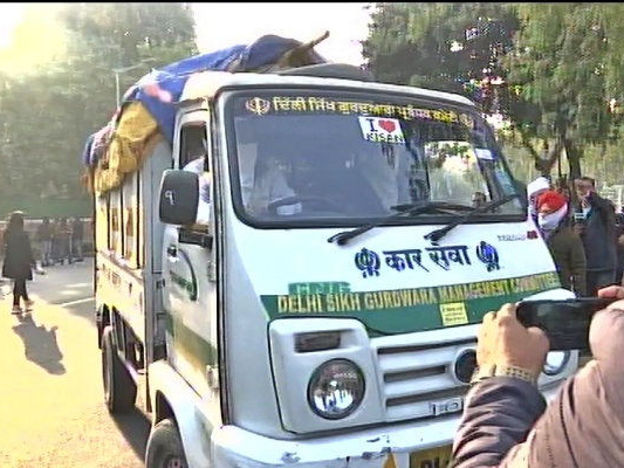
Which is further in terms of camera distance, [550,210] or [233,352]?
[550,210]

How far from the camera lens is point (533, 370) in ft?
5.39

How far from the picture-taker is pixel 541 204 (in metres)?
6.27

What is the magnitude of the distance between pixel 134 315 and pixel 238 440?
2.18 m

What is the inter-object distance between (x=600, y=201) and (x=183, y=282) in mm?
5535

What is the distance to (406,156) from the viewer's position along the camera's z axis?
12.1ft

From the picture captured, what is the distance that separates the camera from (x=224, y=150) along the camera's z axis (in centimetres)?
328

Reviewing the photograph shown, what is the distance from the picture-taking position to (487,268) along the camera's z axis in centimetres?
334

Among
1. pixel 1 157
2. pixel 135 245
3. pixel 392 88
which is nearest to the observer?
pixel 392 88

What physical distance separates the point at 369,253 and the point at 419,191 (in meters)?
0.62

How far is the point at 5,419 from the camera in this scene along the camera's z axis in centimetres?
628

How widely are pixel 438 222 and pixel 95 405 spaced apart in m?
4.34

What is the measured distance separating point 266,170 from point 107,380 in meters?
3.74

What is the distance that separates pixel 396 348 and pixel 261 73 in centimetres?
208

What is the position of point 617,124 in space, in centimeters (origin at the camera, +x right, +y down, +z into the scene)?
(499, -179, 1207)

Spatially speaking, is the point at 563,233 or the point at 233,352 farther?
the point at 563,233

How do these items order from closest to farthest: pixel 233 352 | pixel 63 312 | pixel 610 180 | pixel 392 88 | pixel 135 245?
pixel 233 352
pixel 392 88
pixel 135 245
pixel 63 312
pixel 610 180

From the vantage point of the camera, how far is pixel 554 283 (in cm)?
360

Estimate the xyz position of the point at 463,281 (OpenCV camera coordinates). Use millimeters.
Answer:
(655, 206, 3221)

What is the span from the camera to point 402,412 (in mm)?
2963

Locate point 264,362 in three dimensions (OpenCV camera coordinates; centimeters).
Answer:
(-18, 49, 284)

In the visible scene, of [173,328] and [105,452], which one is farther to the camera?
[105,452]

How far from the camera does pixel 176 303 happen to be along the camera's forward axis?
381cm
